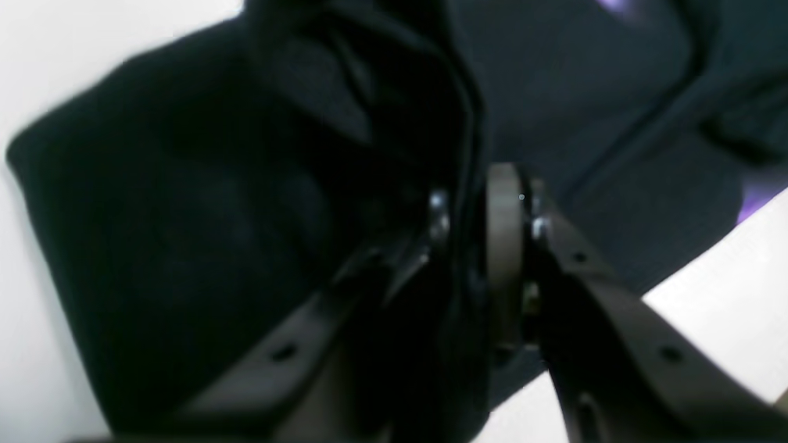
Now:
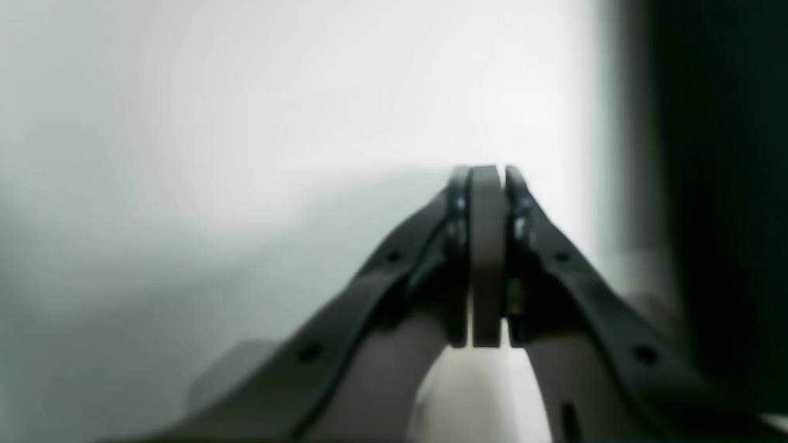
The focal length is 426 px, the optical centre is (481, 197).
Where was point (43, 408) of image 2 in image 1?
out of view
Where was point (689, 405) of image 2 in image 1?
on the gripper
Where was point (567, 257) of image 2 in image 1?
on the gripper
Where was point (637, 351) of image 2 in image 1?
on the gripper
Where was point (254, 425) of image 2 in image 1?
on the gripper
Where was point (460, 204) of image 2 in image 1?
on the gripper
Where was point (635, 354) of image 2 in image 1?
on the gripper
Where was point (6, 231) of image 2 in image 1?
out of view
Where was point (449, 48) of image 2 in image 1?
out of view
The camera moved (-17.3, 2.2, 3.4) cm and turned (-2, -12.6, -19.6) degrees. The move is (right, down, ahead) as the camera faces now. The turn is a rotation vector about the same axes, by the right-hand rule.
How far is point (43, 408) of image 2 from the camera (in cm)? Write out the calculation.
In image 1: out of view, so can't triangulate
Depth ≈ 11.8 cm
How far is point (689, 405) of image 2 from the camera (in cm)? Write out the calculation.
In image 1: it moves with the camera, so can't triangulate
Depth ≈ 5.4 cm
